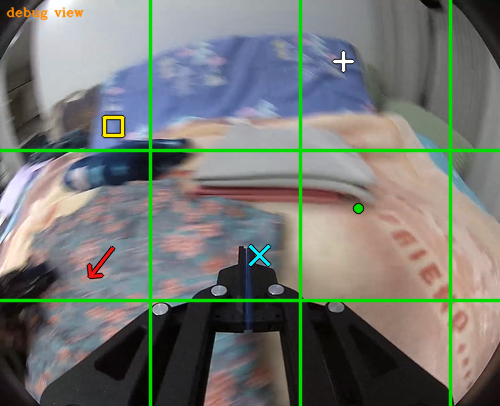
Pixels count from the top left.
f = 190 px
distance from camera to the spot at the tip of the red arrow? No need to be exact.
156 mm

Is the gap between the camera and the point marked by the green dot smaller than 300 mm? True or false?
true

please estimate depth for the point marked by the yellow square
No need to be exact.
764 mm

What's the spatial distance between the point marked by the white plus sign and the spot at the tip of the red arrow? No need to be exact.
1208 mm

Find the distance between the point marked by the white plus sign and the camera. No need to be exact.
706 mm

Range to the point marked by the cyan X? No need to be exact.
161 mm

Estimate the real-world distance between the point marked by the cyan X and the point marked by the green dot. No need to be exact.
130 mm

